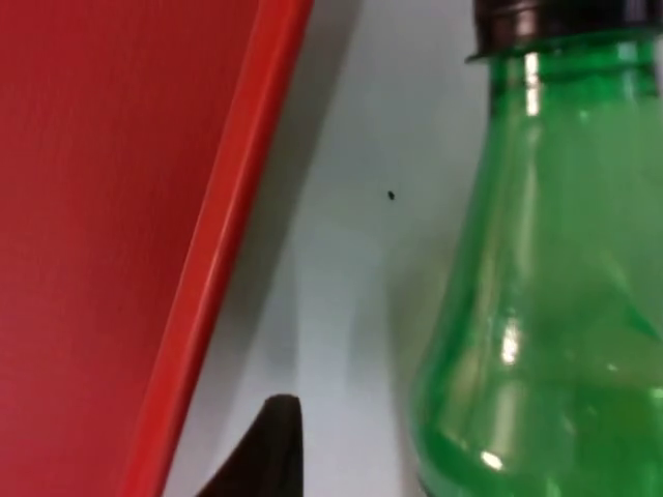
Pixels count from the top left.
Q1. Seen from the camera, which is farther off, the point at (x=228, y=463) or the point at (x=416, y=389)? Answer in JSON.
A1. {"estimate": "point at (x=416, y=389)"}

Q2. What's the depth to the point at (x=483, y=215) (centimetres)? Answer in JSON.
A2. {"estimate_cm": 13}

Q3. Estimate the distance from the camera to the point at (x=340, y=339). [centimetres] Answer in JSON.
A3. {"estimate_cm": 14}

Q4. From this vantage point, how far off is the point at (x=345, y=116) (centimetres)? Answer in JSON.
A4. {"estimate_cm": 13}

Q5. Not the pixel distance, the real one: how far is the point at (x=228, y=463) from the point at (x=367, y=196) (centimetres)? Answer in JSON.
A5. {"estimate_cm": 7}

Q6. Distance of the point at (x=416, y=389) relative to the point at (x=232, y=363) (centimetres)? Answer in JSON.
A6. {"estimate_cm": 4}

